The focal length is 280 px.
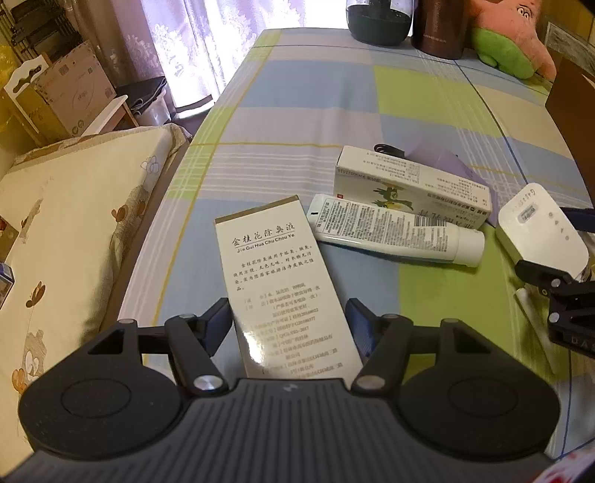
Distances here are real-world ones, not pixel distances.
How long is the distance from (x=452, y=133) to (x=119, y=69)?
196.0 cm

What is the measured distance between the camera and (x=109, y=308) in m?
0.543

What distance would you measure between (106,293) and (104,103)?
114.8 cm

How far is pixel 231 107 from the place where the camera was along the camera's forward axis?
1.052 ft

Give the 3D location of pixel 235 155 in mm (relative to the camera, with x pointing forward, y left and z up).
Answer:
(271, 56, 82)

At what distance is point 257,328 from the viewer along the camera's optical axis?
131 millimetres

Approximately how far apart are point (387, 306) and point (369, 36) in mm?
476

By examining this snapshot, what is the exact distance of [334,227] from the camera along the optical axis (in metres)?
0.211

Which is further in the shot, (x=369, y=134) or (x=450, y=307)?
(x=369, y=134)

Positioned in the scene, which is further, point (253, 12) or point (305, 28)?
point (253, 12)

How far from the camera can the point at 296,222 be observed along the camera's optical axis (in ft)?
0.518

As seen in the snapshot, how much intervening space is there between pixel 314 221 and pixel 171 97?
5.850 ft

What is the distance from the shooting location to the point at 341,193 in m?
0.222

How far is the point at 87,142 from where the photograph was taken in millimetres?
858

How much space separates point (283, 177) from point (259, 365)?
0.172 metres

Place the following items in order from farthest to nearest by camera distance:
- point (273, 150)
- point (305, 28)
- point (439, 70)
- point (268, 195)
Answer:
point (305, 28), point (439, 70), point (273, 150), point (268, 195)

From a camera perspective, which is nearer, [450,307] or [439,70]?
[450,307]

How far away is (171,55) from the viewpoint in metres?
1.278

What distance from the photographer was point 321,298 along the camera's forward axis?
13.6cm

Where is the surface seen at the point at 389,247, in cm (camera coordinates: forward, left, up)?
(18.9, -7.1, -0.8)

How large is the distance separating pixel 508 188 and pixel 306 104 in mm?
253

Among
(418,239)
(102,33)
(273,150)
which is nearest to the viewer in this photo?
(418,239)

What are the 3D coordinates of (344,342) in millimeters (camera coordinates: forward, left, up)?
(124, -26, -50)
